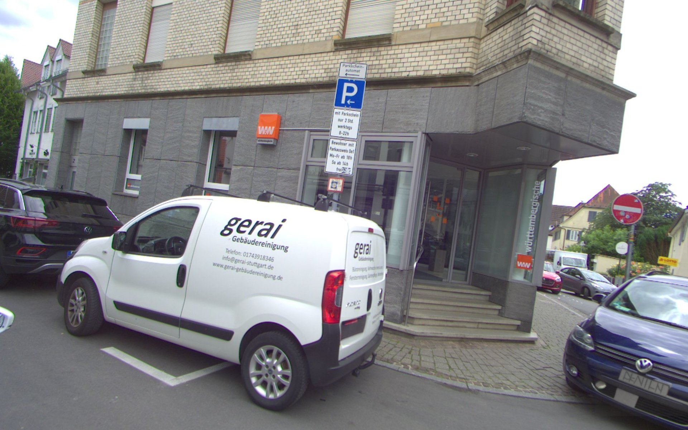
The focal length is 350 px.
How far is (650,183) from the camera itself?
41.9 metres

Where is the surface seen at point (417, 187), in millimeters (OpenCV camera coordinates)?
(1152, -575, 5673)

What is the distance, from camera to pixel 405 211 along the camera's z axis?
5.98 meters

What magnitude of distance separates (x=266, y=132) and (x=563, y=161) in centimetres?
541

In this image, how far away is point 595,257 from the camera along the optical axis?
121 ft

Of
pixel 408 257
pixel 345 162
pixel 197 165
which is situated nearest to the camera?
pixel 345 162

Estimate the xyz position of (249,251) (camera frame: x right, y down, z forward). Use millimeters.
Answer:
(-861, 227, 3173)

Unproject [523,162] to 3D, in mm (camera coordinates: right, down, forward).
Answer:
(3272, -1089, 6493)

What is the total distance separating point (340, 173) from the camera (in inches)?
199

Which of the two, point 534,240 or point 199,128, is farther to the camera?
point 199,128

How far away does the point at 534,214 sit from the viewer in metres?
6.50

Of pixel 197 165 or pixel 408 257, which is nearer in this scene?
pixel 408 257

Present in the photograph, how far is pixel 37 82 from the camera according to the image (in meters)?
25.3

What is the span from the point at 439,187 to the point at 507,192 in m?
5.43

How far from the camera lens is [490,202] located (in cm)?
737

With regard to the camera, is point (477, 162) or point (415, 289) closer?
point (415, 289)

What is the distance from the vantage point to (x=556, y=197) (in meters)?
6.58

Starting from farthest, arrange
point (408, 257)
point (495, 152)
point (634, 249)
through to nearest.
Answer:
point (634, 249), point (495, 152), point (408, 257)

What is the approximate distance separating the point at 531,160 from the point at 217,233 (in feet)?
18.7

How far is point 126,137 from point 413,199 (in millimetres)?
8138

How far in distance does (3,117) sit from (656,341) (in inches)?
1459

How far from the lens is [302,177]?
657 cm

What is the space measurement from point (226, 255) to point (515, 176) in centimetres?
673
